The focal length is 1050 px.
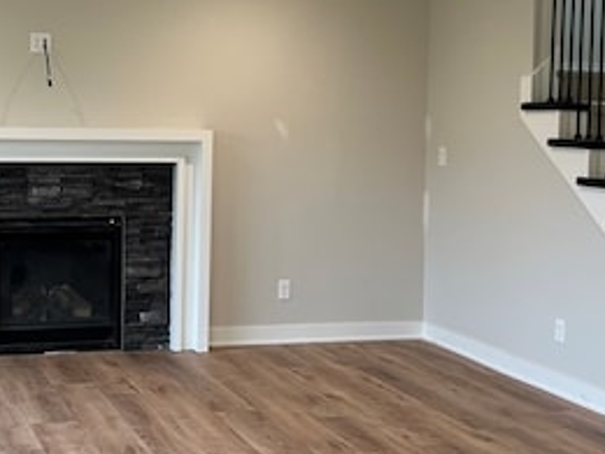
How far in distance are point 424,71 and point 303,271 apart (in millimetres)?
1510

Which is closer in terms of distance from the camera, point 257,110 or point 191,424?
point 191,424

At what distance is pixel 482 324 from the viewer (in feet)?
21.0

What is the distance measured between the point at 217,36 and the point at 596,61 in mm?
2234

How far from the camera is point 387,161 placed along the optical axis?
6807 mm

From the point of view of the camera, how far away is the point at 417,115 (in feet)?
22.5

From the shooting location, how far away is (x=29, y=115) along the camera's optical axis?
5.90m

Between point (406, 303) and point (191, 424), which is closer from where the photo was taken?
point (191, 424)

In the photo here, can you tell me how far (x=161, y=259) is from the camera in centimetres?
636

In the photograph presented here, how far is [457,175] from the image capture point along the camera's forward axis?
657 cm

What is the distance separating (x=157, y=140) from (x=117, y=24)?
0.73 m

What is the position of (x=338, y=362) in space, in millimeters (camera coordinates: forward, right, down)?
(6257, 197, 777)

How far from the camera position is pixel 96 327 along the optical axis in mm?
6256

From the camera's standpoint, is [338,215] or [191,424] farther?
[338,215]

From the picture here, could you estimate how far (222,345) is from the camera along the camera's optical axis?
647 cm

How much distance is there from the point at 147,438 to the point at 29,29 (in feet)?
8.35

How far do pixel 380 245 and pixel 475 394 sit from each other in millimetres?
1444

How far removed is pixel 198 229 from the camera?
6.25 meters

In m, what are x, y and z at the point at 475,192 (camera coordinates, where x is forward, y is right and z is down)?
(6.39, 1.02, -0.22)

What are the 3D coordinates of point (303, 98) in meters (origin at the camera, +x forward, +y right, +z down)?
(6.55, 0.00, -0.80)

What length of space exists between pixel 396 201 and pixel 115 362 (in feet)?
6.91
